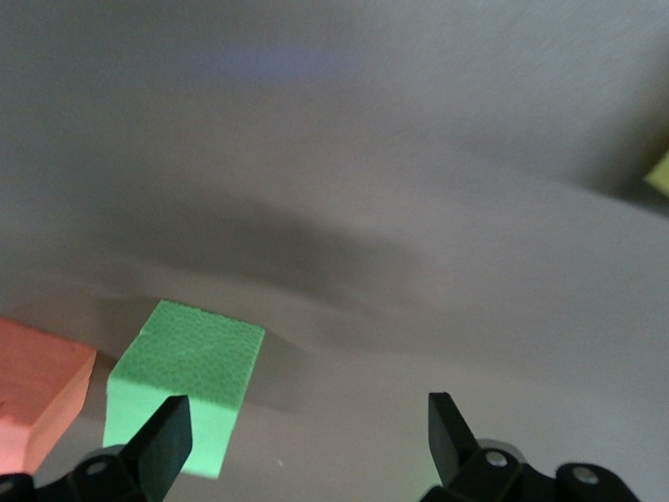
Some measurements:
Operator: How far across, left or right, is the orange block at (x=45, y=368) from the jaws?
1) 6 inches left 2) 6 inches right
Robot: 1) 6 inches left
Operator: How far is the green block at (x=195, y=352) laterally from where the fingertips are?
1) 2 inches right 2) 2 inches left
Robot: 2) 2 inches left
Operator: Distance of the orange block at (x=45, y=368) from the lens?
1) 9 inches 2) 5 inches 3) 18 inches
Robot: 1) 9 inches
